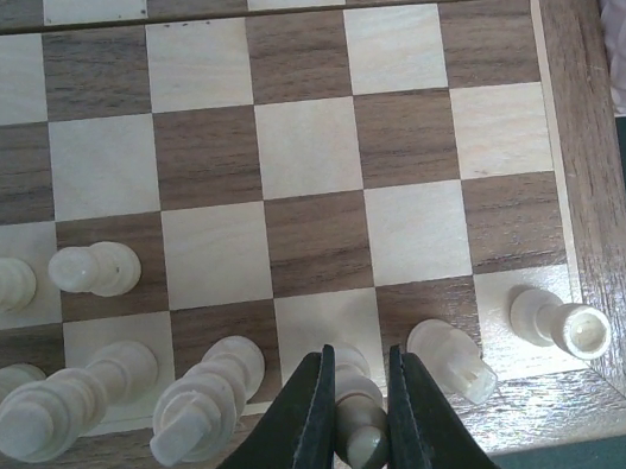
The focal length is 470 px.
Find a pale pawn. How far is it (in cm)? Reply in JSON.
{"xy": [103, 270], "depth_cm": 11.7}
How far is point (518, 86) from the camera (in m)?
0.147
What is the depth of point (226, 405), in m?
0.092
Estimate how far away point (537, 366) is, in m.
0.141
